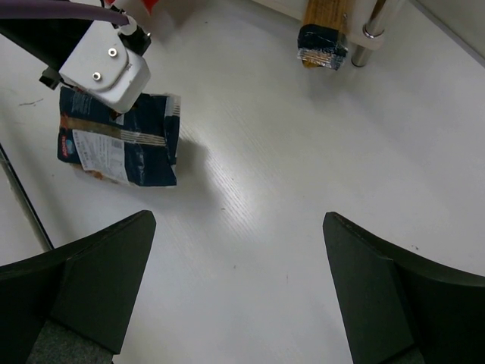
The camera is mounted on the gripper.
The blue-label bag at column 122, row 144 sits 0.257 m from the gripper's fingertips.
